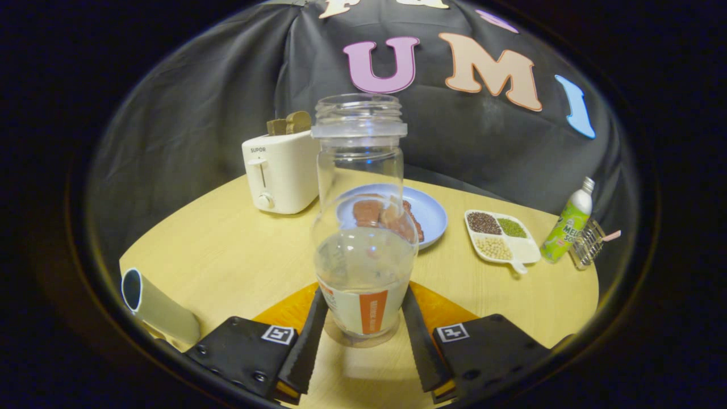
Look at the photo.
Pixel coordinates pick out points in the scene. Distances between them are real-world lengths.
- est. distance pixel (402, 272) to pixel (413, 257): 0.5 inches.
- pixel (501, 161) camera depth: 18.5 inches.
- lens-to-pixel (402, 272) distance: 3.6 inches.
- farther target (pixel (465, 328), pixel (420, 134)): Pixel (420, 134).
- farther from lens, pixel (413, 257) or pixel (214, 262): Pixel (214, 262).
